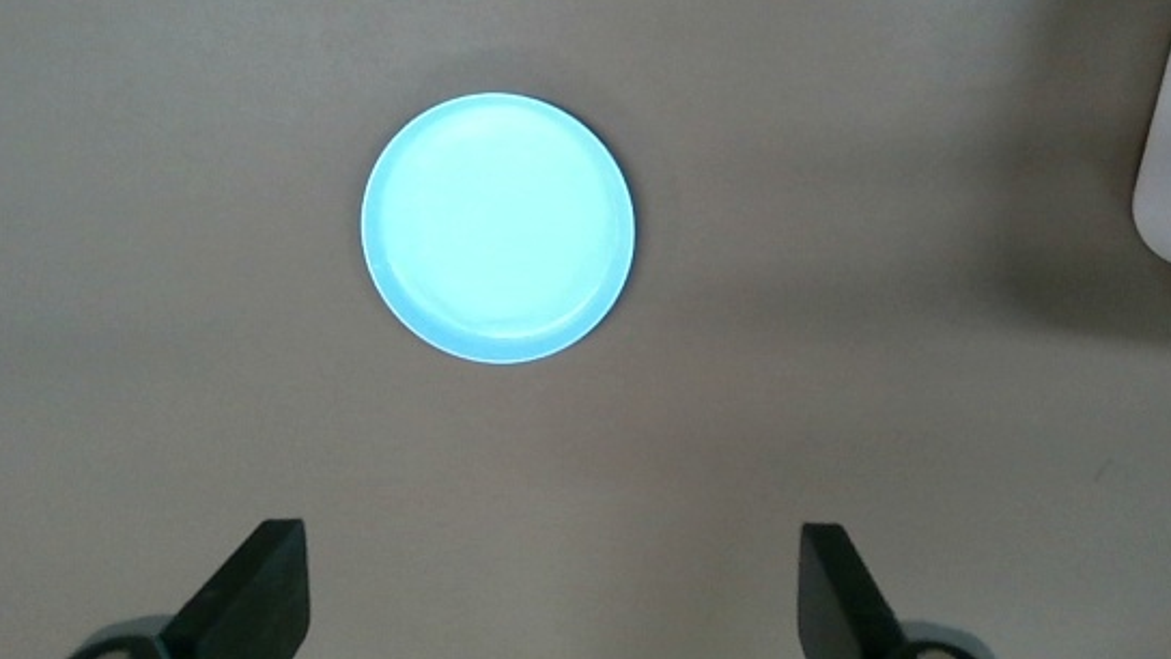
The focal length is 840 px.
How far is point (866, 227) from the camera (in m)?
0.578
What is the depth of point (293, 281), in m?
0.599
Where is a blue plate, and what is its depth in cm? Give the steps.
Location: (500, 225)
Endpoints: (362, 228), (633, 228)
Span in the image = 633 - 362 = 271 px
Physical span: about 18.6 cm
Depth = focal length * physical span / span in the image = 840 * 18.6 / 271 = 57.7 cm
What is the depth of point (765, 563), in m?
0.633
